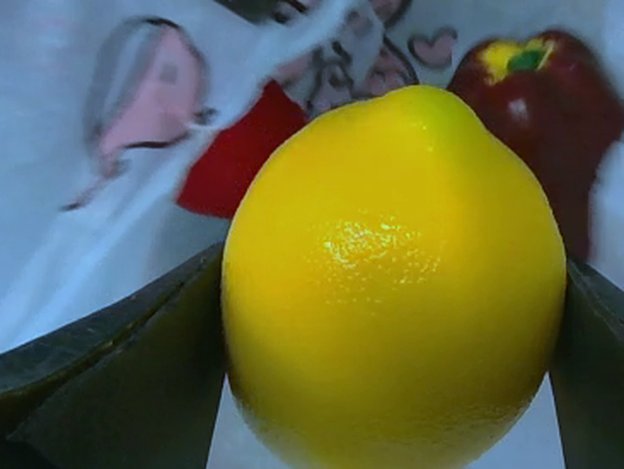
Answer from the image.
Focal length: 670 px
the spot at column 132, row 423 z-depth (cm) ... 9.8
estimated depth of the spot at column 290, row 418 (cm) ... 11.9
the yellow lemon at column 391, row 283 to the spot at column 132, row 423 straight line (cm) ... 4.2
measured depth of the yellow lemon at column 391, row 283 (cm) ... 10.7
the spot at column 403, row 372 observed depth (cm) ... 10.8
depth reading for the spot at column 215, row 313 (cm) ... 13.2
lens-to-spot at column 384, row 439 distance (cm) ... 11.3
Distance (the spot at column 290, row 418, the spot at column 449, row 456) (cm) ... 2.8
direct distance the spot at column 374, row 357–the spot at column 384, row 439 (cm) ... 1.5
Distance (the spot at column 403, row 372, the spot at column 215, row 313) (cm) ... 4.1
